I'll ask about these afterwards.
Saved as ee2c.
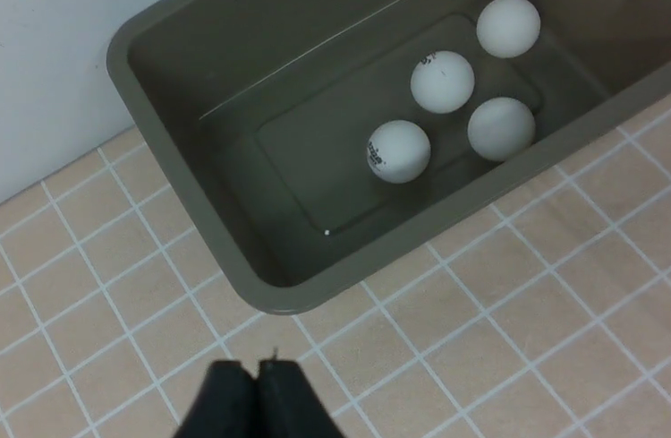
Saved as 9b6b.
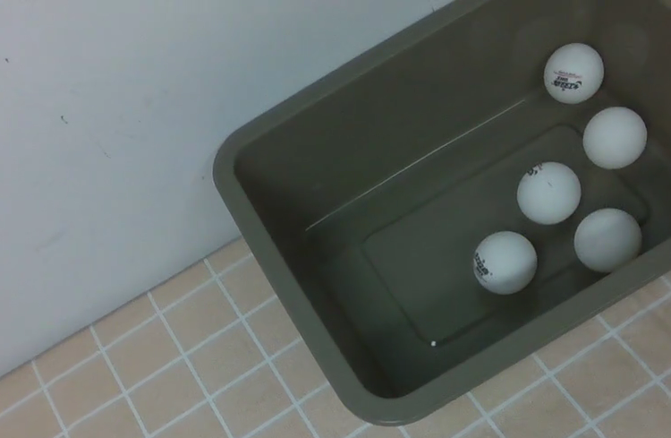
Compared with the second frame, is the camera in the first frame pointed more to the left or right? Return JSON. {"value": "right"}
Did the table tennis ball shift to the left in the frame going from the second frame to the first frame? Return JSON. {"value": "yes"}
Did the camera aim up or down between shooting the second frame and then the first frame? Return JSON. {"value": "down"}
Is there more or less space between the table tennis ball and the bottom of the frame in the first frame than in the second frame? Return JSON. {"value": "more"}
